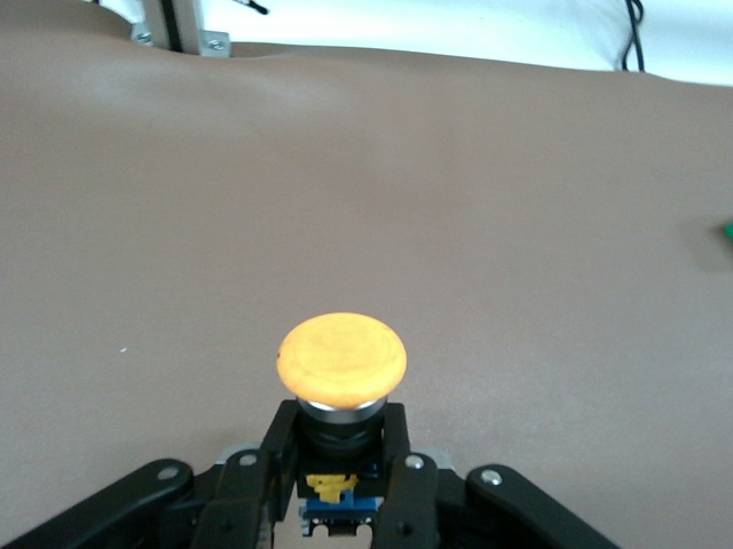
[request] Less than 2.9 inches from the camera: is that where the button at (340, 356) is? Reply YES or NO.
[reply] NO
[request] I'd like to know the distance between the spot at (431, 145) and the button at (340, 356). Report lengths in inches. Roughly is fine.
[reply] 12
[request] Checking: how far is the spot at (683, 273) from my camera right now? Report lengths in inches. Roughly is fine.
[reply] 15
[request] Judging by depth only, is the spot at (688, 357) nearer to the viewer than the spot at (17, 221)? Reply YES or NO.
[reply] NO
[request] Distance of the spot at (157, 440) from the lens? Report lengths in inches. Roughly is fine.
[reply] 10
